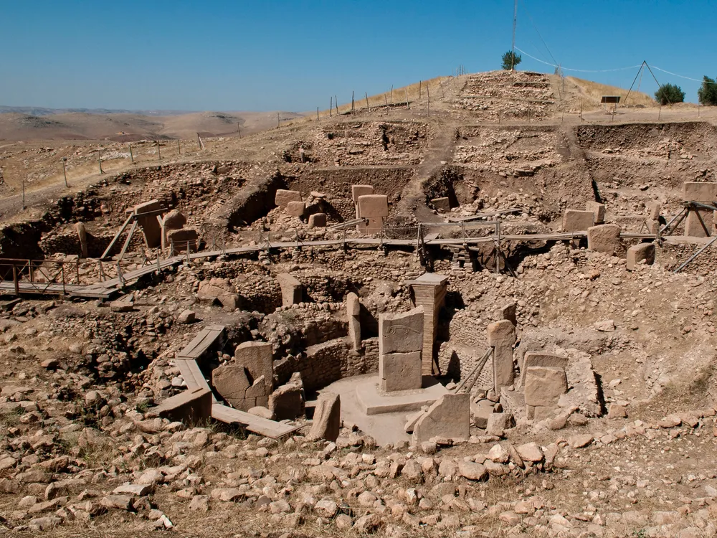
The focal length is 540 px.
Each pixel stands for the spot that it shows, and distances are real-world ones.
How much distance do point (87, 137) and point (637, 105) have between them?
5936 cm

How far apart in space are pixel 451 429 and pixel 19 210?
56.3ft

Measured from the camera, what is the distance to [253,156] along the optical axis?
23641 mm

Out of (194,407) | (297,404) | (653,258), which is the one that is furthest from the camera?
(653,258)

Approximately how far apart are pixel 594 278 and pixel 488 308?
2.79 meters

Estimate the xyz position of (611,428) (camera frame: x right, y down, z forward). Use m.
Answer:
(3.81, 2.40, 8.16)

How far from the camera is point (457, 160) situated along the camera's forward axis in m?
23.4

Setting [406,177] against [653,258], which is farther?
[406,177]

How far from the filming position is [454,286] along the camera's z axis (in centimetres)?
1565

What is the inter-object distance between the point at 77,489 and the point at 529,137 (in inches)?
910

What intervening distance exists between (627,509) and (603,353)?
6008mm

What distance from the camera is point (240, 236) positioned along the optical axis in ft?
61.3

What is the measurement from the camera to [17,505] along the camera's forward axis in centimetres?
533

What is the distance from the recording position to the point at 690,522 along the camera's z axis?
552 cm

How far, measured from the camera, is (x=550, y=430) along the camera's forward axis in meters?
8.57

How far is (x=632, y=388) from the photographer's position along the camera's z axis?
10164mm

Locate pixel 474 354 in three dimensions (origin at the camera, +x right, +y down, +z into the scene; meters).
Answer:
(2.83, 2.09, 13.26)

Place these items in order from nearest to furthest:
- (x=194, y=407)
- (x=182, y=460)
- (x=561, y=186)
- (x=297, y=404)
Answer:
(x=182, y=460) → (x=194, y=407) → (x=297, y=404) → (x=561, y=186)

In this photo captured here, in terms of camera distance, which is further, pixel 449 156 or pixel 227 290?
pixel 449 156

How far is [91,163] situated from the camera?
2600 cm

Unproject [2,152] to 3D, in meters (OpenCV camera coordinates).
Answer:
(-18.77, -6.14, 28.64)

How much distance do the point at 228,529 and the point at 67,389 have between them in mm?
4865

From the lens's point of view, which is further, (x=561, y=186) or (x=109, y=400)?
(x=561, y=186)
